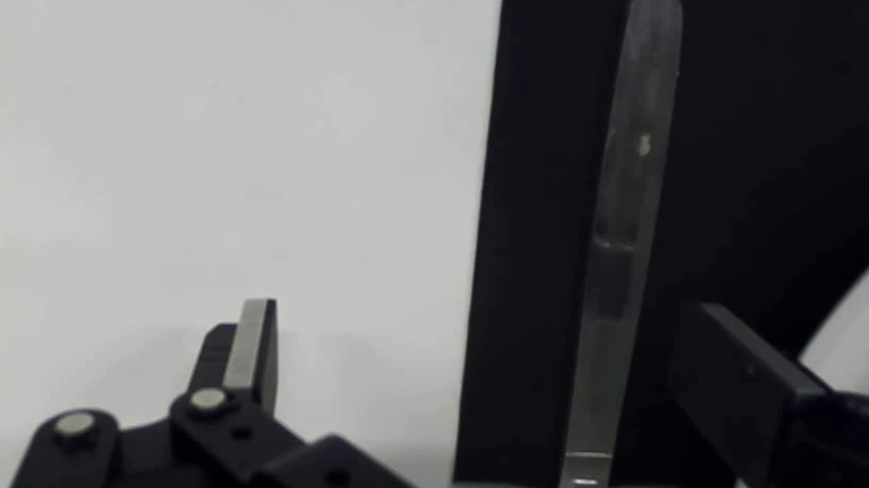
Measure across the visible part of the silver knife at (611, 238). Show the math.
Real size ≈ 1.5 cm
Edges: (590, 235), (652, 244)
Apparent size = √((652 - 590)² + (244 - 235)²) = 63 px
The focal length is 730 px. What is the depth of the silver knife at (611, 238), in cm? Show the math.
Distance from the camera = focal length · real size / apparent size = 730 · 1.5 / 63 = 17.4 cm
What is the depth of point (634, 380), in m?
0.18
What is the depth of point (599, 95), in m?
0.17
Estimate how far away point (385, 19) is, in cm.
16.0
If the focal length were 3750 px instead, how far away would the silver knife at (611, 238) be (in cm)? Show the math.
Distance from the camera = focal length · real size / apparent size = 3750 · 1.5 / 63 = 89.3 cm
